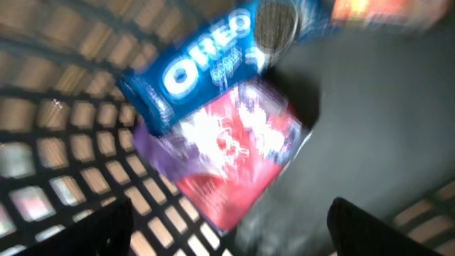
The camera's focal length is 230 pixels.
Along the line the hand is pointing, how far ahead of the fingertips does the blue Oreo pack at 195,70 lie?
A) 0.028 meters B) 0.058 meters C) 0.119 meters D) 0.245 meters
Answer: C
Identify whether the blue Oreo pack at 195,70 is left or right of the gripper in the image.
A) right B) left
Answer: B
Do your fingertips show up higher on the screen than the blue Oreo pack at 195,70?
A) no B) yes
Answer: A
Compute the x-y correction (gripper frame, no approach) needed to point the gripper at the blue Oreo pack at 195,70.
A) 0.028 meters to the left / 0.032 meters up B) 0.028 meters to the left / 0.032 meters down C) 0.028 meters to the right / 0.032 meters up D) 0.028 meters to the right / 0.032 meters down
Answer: A
